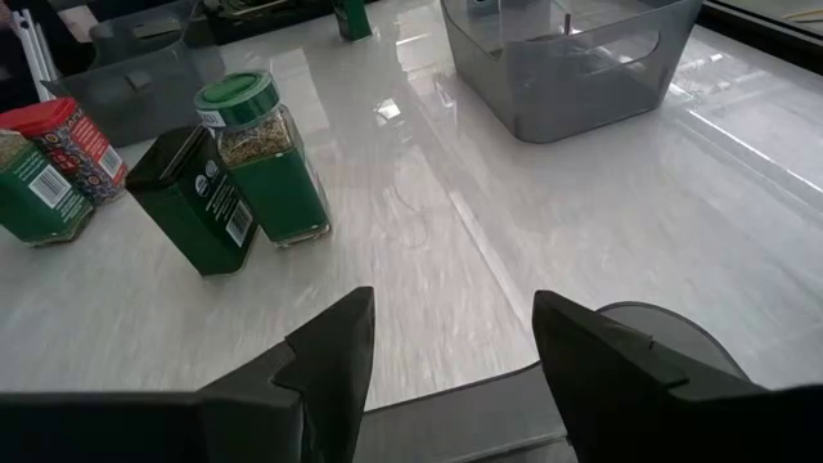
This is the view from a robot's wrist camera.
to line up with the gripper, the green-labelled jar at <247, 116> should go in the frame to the right.
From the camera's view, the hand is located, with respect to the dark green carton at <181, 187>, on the right.
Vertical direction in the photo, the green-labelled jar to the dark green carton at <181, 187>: down.
